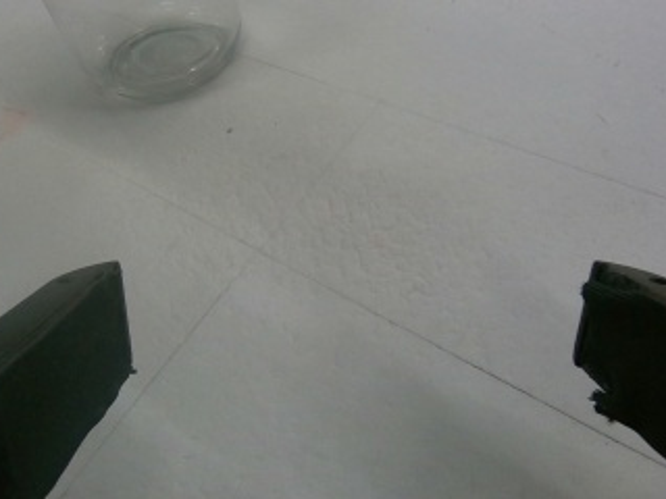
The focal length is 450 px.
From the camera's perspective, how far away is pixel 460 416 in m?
0.132

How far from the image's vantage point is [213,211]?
17.7cm

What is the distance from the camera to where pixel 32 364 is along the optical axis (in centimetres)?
5.9

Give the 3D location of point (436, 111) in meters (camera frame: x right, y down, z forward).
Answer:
(0.045, -0.061, 0.201)

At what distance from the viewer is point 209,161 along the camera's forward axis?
192 mm

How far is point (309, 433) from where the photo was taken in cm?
13.1

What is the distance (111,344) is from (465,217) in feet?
0.425

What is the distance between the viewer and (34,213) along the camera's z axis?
0.182 m

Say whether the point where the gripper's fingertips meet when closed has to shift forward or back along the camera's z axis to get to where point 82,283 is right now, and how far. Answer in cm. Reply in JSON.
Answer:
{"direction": "back", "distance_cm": 3.8}

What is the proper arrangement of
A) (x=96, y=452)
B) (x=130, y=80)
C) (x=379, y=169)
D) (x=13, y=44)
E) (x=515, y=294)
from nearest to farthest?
(x=96, y=452)
(x=515, y=294)
(x=379, y=169)
(x=130, y=80)
(x=13, y=44)

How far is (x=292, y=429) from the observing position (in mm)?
132

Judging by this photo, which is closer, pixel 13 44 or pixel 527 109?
pixel 527 109

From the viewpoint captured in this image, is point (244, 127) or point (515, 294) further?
point (244, 127)

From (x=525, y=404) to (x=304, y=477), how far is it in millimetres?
67

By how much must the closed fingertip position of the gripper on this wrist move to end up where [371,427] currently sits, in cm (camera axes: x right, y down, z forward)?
(0.8, 4.5, 1.9)

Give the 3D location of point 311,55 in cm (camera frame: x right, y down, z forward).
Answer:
(-1.1, -9.9, 22.8)

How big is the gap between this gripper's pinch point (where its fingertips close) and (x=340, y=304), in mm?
42

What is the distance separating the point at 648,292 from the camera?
76 millimetres

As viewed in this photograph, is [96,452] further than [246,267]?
No

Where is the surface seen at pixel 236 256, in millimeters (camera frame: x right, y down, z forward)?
(-36, 3, 165)

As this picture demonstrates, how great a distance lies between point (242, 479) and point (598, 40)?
244 millimetres

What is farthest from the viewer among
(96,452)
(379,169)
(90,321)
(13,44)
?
(13,44)

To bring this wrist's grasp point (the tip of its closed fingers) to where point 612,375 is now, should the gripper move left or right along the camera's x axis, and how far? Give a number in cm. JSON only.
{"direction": "right", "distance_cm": 4.7}

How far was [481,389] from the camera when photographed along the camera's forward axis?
136 mm

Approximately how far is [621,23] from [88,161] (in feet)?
0.861

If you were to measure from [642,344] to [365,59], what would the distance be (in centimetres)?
18.7

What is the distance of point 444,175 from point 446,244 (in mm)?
33
